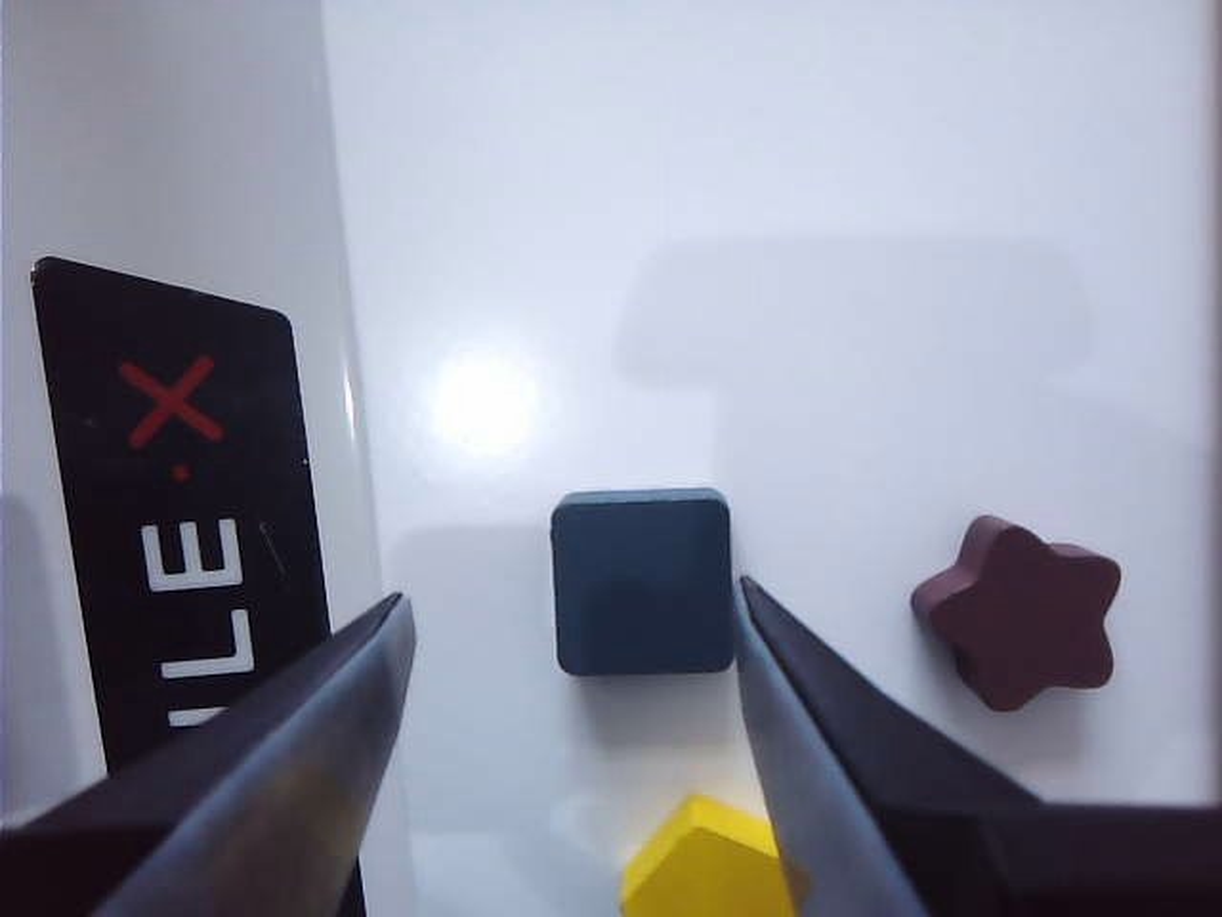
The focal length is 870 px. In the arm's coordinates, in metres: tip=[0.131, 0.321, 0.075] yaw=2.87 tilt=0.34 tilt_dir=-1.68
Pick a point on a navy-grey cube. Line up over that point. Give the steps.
Navy-grey cube: at (638, 554)
Going straight down, the gripper lands at: (577, 585)
Gap right in the picture ≈ 0.011 m
Gap up in the picture ≈ 0.006 m
Picture right, in the arm's axes = (cos(yaw), sin(yaw)) = (cos(2.87), sin(2.87)) = (-0.963, 0.268)
Picture up, in the arm's axes = (-sin(yaw), cos(yaw)) = (-0.268, -0.963)
Move = gap right × picture right + gap up × picture up = 0.011 × (-0.963, 0.268) + 0.006 × (-0.268, -0.963) = (-0.012, -0.003) m
Goal = tip + move = (0.131, 0.321) + (-0.012, -0.003) = (0.119, 0.318) m
Distance to move = √((-0.012)² + (-0.003)²) = 0.012 m
Lined up before the move (within 0.02 m)? 0.012 < 0.02, so yes
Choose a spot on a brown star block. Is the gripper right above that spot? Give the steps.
Brown star block: at (1020, 602)
Going straight down, the gripper lands at: (577, 585)
Gap right in the picture ≈ 0.077 m
Gap up in the picture ≈ 0.004 m
Picture right, in the arm's axes = (cos(yaw), sin(yaw)) = (cos(2.87), sin(2.87)) = (-0.963, 0.268)
Picture up, in the arm's axes = (-sin(yaw), cos(yaw)) = (-0.268, -0.963)
Move = gap right × picture right + gap up × picture up = 0.077 × (-0.963, 0.268) + 0.004 × (-0.268, -0.963) = (-0.075, 0.017) m
Goal = tip + move = (0.131, 0.321) + (-0.075, 0.017) = (0.056, 0.338) m
Distance to move = √((-0.075)² + 0.017²) = 0.077 m
Lined up (within 0.02 m)? 0.077 ≥ 0.02, so no
